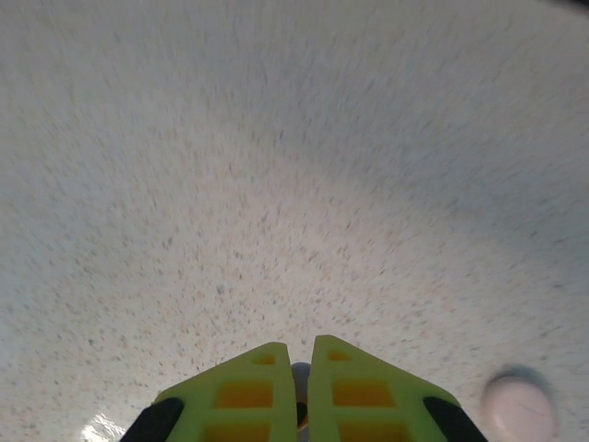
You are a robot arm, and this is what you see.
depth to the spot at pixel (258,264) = 12.3 inches
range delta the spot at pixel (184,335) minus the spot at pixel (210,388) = 9.1 inches
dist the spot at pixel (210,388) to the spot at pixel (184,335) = 9.9 inches
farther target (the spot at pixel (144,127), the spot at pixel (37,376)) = The spot at pixel (144,127)
